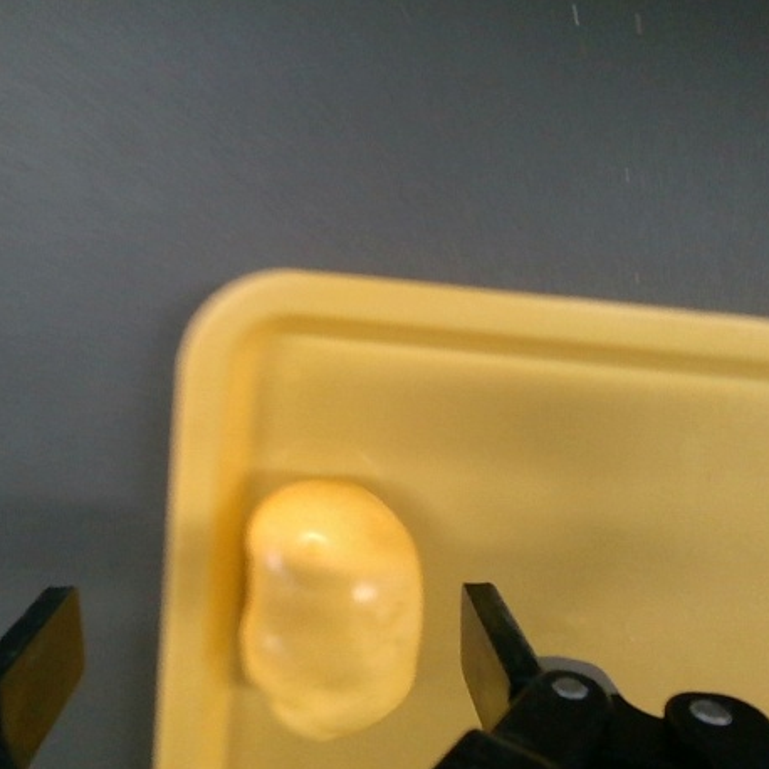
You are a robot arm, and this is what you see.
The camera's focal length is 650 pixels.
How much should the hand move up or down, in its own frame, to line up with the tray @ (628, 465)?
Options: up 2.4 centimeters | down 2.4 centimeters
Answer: up 2.4 centimeters
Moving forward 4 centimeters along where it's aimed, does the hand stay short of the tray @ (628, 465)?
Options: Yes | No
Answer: Yes
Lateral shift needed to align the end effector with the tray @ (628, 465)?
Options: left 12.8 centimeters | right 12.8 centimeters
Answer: right 12.8 centimeters
